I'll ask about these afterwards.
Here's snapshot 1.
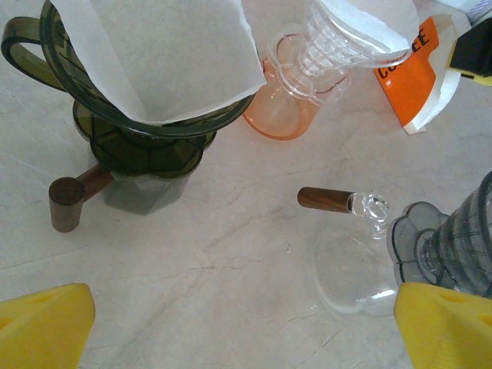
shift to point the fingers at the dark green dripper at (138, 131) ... Left: 5 centimeters, up: 4 centimeters.
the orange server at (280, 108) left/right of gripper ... Right.
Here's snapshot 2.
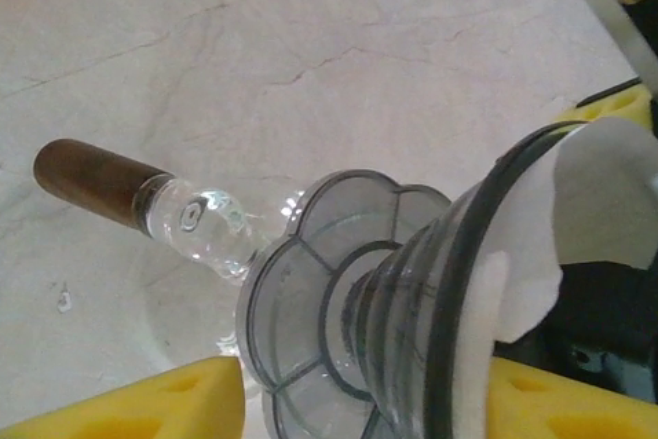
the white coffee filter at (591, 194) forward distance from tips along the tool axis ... 4 centimeters.
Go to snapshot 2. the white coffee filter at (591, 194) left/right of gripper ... Right.
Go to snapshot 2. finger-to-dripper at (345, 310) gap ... 7 centimeters.
